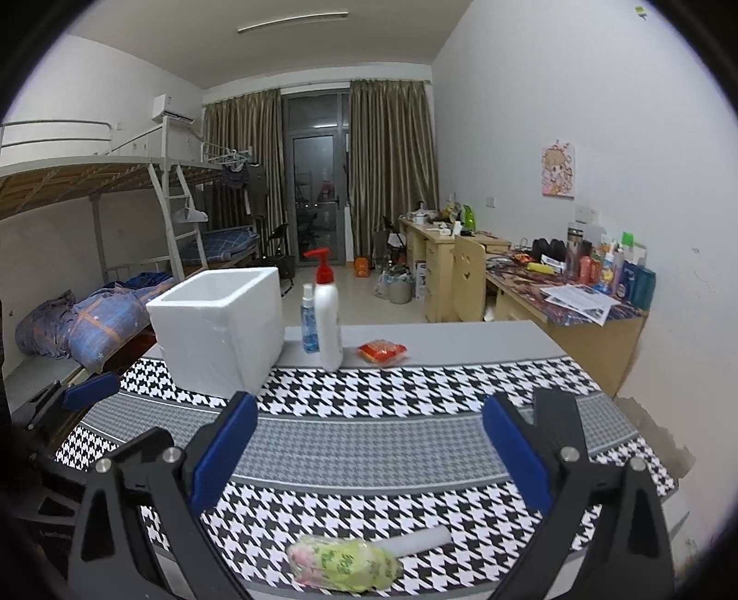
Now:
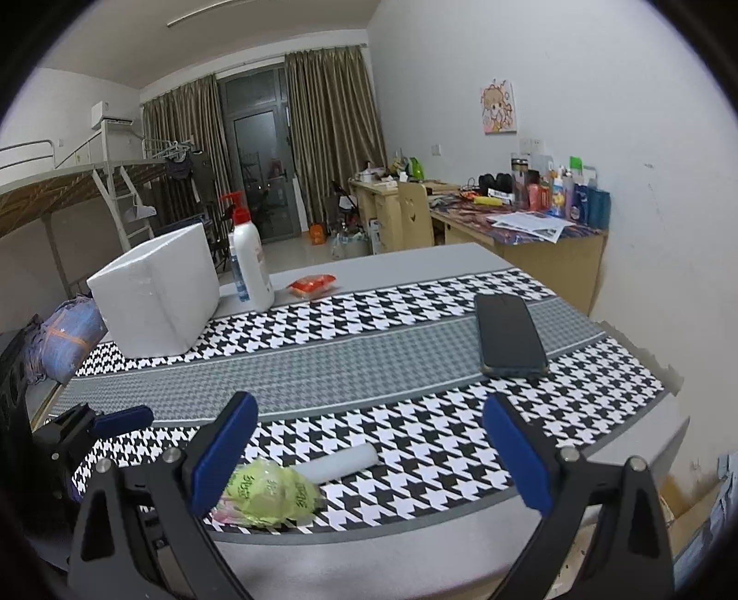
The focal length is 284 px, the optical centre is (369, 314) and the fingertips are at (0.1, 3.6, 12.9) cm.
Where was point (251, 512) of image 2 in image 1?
[345, 583]
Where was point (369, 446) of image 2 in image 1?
[442, 528]
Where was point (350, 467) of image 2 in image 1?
[426, 545]
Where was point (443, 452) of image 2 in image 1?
[499, 535]
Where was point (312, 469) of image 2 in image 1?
[393, 545]
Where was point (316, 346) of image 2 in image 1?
[391, 423]
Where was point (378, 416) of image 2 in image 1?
[449, 500]
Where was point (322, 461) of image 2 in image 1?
[402, 538]
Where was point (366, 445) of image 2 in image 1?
[439, 526]
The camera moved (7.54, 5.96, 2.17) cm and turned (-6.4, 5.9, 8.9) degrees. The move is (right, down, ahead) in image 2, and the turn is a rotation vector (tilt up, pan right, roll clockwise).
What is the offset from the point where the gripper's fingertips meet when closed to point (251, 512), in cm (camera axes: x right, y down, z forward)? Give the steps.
In image 1: (345, 583)
Lens distortion: too large to triangulate
Depth by eye: about 14.2 cm
Right of the camera: about -7.9 cm
Down from the camera: about 13.1 cm
From the fingertips = (right, down, depth) - fingertips = (-7.9, 13.1, 14.2) - (0.1, 3.6, 12.9) = (-8.0, 9.5, 1.3) cm
Would the fingertips close on that exact spot? no
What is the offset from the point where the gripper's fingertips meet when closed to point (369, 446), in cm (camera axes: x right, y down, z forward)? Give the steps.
In image 1: (442, 528)
Lens distortion: too large to triangulate
Depth by eye: about 20.3 cm
Right of the camera: about 0.0 cm
Down from the camera: about 10.2 cm
From the fingertips = (right, down, depth) - fingertips = (0.0, 10.2, 20.3) - (0.1, 3.6, 12.9) = (-0.1, 6.6, 7.4) cm
Would the fingertips close on that exact spot? no
